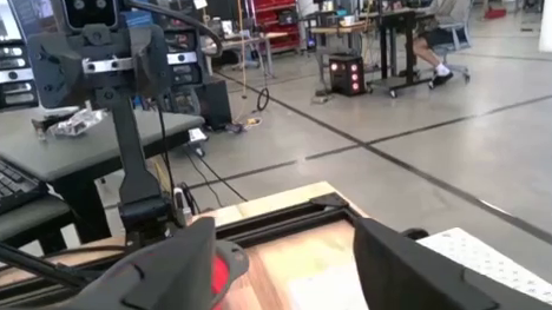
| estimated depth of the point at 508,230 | 2.1 m |
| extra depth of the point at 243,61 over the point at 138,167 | 5.0 m |
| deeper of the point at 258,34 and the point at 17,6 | the point at 258,34 |
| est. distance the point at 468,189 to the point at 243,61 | 3.9 m |
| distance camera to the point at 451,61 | 5.8 m |
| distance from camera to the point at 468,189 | 2.5 m |
